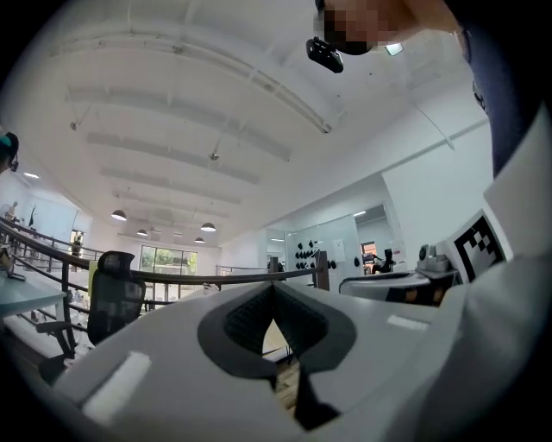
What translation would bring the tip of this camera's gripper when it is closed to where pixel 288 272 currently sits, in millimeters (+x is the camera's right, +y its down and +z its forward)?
(187, 635, 1495)

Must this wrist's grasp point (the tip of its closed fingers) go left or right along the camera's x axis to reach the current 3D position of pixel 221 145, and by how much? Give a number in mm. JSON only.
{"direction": "left", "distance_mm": 1304}

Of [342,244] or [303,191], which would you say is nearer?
[303,191]

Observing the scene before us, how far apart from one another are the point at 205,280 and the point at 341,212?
13.509ft

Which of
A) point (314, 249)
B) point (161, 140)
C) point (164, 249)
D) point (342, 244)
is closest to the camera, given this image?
point (161, 140)

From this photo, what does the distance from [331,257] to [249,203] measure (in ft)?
11.436

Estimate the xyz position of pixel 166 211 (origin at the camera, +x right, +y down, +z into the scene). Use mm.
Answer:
(-5148, -386, 5217)

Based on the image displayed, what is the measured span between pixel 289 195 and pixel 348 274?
9.608 feet

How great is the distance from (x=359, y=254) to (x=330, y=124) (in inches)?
133.19

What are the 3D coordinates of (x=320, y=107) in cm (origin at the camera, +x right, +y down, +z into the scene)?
(82.4, -196.1, 179.8)

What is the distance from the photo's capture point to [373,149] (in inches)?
61.90

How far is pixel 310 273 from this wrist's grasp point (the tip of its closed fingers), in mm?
1977

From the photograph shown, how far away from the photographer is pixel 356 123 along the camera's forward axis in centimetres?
179.4

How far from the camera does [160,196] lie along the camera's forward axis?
4.405m

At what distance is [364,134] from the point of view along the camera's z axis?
66.28 inches

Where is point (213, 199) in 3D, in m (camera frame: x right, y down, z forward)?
(-2.460, -0.792, 5.049)

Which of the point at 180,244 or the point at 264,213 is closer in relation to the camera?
the point at 264,213

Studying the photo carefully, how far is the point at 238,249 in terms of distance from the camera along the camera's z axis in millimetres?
5463

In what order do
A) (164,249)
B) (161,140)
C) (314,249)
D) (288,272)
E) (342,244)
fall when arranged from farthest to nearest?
(164,249)
(314,249)
(342,244)
(161,140)
(288,272)

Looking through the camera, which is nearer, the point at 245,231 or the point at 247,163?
the point at 247,163

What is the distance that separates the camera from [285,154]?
314.3 centimetres

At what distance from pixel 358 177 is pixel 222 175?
377.7 centimetres

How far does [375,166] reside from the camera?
1546 millimetres

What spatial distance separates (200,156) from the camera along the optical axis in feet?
10.394

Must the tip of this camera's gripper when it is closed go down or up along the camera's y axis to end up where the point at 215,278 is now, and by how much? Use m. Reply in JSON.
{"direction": "down", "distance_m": 0.490}

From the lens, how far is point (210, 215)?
19.902 feet

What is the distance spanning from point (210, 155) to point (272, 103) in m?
1.498
